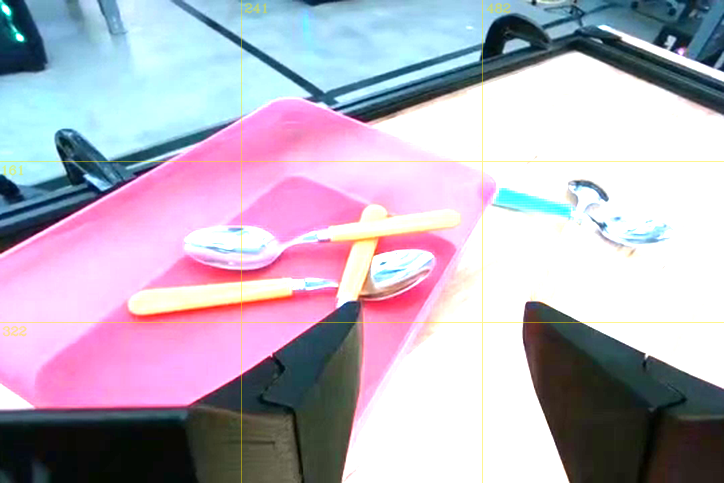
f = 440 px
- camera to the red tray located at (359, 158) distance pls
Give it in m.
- Roughly 0.349 m from the viewpoint.
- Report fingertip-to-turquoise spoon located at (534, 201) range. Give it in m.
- Distance is 0.297 m.
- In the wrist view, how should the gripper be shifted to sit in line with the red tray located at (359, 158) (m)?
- Shift 0.046 m left and 0.002 m up.
